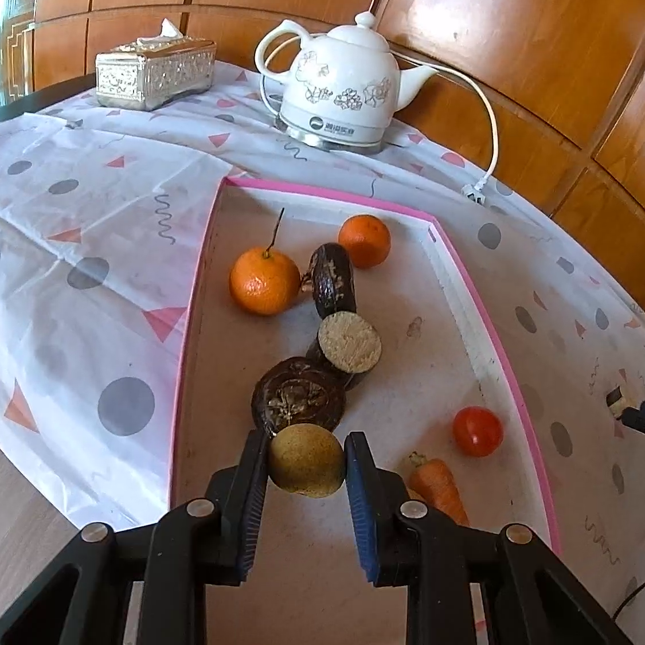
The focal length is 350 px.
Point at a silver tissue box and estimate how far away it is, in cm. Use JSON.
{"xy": [156, 73], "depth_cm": 34.9}
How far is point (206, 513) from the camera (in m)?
0.07
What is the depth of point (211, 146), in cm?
34.2
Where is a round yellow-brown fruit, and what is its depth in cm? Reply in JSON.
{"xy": [306, 460], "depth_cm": 10.5}
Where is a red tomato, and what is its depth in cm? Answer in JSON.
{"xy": [478, 431], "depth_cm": 17.3}
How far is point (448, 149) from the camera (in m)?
0.45
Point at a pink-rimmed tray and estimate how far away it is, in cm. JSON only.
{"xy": [497, 345], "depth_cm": 21.0}
